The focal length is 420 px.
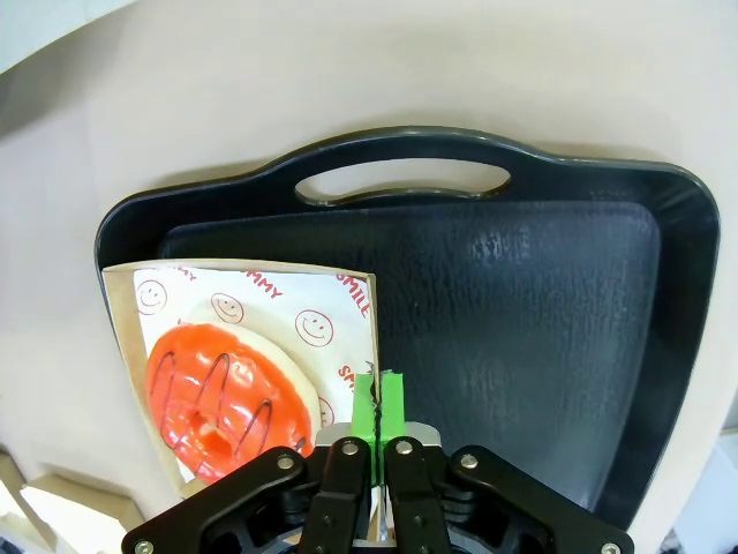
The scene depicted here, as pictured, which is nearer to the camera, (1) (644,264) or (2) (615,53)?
(2) (615,53)

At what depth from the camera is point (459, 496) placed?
3.60 inches

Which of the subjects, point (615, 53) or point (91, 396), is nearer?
point (615, 53)

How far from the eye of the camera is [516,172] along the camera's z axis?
0.484ft

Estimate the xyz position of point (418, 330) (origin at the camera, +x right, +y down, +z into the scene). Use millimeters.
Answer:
(22, 20, 193)

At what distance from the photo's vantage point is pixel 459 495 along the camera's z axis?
9.1 cm

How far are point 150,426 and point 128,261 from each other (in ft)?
0.278

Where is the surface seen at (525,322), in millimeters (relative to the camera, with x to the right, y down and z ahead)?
(73, 17, 187)

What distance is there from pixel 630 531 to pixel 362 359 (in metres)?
0.286

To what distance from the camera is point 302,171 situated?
0.145 meters

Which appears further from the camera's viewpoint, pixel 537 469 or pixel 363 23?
pixel 537 469

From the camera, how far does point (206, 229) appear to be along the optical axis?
18.5 centimetres

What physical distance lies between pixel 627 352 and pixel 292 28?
8.85 inches

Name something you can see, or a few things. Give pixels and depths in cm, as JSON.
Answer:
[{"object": "red glazed donut", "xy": [225, 398], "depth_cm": 16.1}, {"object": "paper-lined box", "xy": [248, 290], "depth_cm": 16.0}, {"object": "black tray", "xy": [518, 335], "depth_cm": 19.0}]

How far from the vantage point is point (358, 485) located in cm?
8.8

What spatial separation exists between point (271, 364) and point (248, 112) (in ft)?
0.354

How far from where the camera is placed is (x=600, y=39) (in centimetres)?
14.2

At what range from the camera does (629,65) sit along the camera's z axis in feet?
0.474
